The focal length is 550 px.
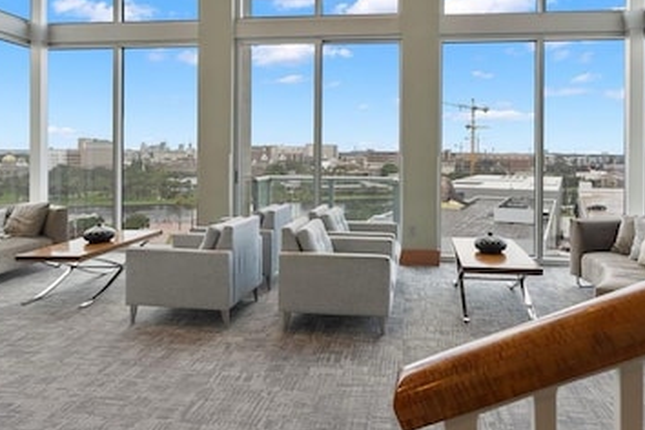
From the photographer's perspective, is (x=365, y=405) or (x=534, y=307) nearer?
(x=365, y=405)

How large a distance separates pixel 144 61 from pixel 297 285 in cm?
464

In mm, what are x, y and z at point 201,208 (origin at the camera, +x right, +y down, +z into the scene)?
(-1528, -103, 7157)

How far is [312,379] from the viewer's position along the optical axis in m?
3.30

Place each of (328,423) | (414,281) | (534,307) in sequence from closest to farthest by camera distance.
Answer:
(328,423) < (534,307) < (414,281)

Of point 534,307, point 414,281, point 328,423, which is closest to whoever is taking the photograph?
point 328,423

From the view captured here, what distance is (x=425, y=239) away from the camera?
21.6ft

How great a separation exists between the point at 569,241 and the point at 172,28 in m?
5.50

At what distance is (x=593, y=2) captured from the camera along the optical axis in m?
6.10

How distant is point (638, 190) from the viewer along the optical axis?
615 centimetres

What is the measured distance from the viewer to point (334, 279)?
4018mm

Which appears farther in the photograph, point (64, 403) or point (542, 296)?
point (542, 296)

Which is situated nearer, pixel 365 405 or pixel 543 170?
pixel 365 405

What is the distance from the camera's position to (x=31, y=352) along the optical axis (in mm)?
3823

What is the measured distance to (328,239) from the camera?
16.0ft

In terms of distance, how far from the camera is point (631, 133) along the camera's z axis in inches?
241

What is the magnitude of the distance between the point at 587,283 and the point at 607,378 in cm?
225

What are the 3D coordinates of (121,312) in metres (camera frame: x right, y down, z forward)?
(-1.63, 0.78, 4.69)

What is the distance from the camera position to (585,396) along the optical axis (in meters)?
3.02

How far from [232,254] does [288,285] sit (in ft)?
1.76

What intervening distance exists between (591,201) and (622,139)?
81cm

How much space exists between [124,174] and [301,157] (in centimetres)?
241

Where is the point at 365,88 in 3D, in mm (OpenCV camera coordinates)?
(546, -1588, 6726)
